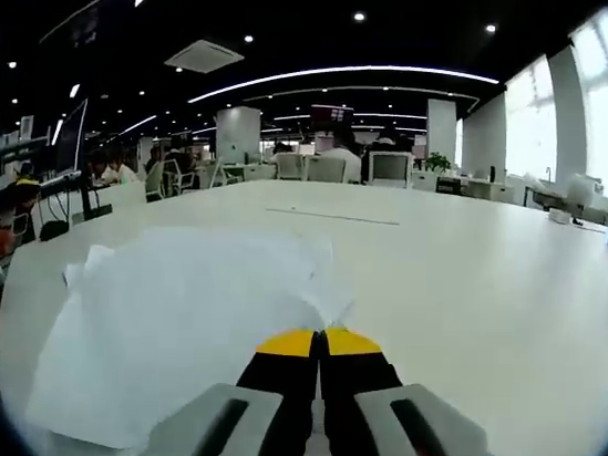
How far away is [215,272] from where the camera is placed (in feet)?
0.76

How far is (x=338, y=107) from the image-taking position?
9.369 ft

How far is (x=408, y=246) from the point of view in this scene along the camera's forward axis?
312 mm

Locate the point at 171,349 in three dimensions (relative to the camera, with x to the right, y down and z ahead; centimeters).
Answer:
(-9.0, 8.0, 12.2)

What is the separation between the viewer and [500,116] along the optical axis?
2.93 metres

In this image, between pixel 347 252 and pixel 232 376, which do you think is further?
pixel 347 252

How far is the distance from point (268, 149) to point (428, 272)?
18.942ft

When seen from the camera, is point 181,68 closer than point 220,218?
No

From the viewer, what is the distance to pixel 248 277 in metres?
0.23

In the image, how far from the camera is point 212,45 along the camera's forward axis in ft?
7.31

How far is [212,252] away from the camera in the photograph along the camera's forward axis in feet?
0.92

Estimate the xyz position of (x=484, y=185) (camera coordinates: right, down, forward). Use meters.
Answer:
(2.451, -0.583, 2.448)

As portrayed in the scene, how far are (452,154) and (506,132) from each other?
6.254ft

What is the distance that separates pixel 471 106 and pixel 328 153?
500.0 centimetres

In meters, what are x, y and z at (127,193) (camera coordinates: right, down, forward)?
(-1.614, -0.310, 1.668)

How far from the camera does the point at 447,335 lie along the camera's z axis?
0.445ft

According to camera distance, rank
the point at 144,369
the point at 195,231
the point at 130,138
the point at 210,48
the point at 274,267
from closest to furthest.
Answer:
1. the point at 144,369
2. the point at 274,267
3. the point at 195,231
4. the point at 210,48
5. the point at 130,138

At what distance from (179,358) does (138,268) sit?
0.17 m

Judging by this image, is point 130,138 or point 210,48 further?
point 130,138

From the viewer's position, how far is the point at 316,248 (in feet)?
0.98

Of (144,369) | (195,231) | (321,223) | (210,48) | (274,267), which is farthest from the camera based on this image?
(210,48)

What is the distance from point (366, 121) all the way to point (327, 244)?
19.860 ft

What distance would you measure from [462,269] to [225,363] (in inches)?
10.53
